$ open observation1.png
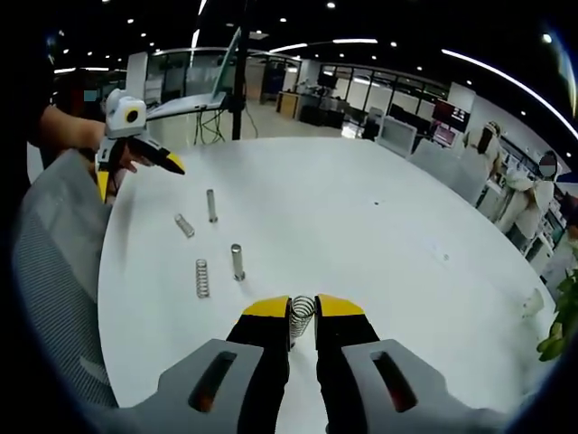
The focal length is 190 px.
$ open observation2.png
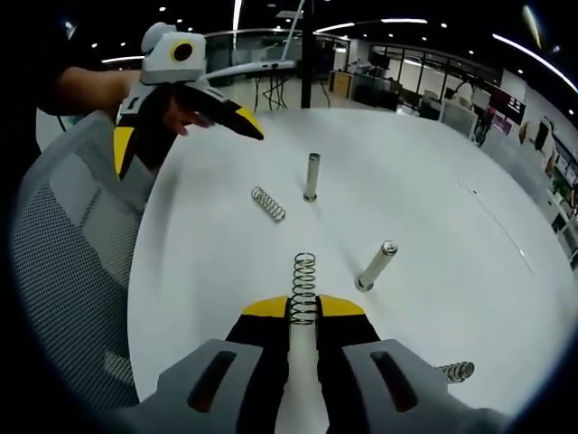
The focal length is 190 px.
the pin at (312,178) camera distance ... 0.212 m.
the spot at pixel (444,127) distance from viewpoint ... 0.720 m.
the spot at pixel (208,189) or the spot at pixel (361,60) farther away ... The spot at pixel (361,60).
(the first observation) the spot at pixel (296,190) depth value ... 0.430 m.
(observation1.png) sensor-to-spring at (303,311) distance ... 0.115 m.
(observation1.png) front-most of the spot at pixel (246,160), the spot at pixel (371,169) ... The spot at pixel (246,160).
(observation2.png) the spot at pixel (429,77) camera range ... 3.244 m.
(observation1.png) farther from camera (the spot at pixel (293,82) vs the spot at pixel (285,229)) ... The spot at pixel (293,82).
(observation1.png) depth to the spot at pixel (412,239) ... 0.359 m.
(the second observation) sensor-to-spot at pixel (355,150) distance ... 0.346 m.
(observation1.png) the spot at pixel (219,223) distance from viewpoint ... 0.304 m.
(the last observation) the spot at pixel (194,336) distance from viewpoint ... 0.112 m.
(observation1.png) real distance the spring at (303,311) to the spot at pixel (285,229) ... 0.212 m.
